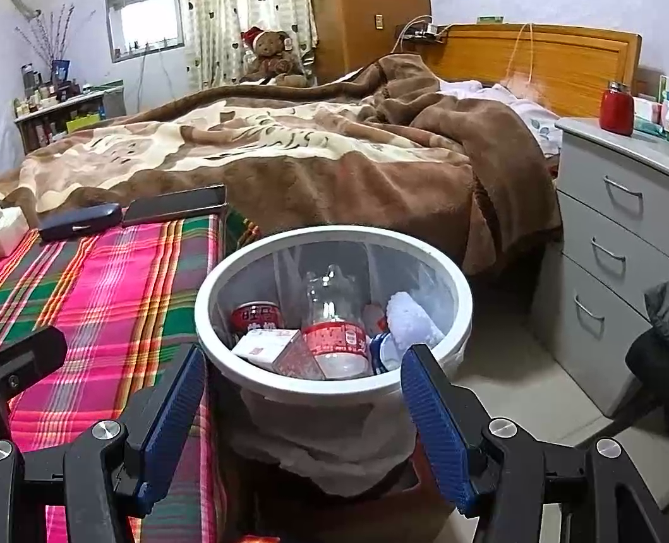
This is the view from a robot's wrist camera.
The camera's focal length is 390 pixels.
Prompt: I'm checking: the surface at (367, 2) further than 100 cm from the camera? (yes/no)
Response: yes

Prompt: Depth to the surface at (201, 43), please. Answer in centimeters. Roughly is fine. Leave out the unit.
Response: 222

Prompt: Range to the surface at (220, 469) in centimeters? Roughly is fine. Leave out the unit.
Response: 23

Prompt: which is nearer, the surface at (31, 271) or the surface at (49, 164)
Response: surface at (31, 271)

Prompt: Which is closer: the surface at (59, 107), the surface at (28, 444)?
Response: surface at (28, 444)

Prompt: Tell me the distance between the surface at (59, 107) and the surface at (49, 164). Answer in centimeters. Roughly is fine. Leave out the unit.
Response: 145

